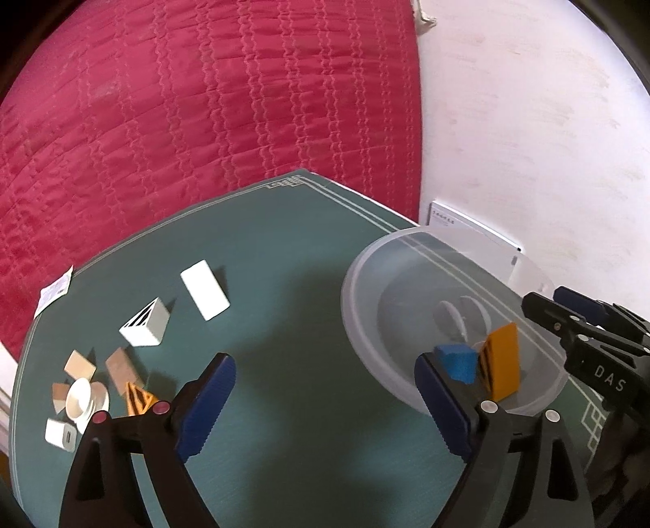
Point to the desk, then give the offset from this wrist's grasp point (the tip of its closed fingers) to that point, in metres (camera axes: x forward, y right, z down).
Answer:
(284, 252), offset (0.187, -0.055, -0.079)

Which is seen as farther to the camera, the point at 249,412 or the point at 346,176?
the point at 346,176

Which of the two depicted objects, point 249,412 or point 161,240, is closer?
point 249,412

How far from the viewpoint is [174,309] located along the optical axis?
0.256m

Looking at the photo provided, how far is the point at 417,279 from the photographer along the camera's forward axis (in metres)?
0.258

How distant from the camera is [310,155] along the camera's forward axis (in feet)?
2.007

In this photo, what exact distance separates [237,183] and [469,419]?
2.080 ft

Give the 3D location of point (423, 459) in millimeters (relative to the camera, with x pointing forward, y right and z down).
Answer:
(130, 64, 116)

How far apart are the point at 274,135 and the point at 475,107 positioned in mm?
627

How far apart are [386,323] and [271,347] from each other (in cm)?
10.5

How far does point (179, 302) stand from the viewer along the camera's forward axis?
0.263 metres

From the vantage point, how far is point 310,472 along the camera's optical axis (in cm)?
13.2

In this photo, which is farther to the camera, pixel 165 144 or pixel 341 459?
pixel 165 144

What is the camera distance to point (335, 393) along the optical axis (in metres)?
0.176

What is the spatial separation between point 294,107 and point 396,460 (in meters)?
0.694

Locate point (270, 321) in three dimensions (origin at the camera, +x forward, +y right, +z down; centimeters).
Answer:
(23.4, -5.4, 3.3)

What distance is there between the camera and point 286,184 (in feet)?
1.679

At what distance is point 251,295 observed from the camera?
26.3cm
